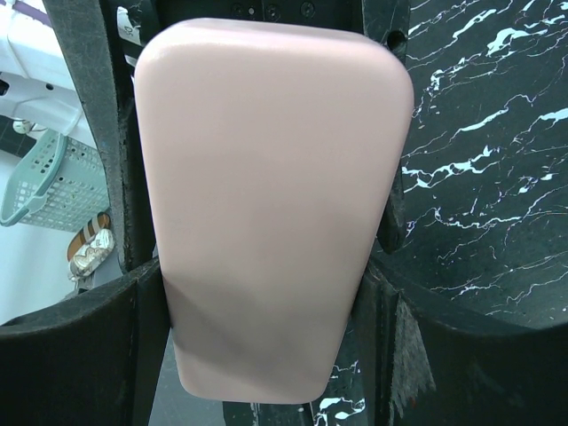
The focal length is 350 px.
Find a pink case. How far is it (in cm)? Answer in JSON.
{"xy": [275, 123], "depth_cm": 8.6}
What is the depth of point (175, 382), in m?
0.514
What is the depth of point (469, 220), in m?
0.351
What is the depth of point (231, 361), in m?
0.143
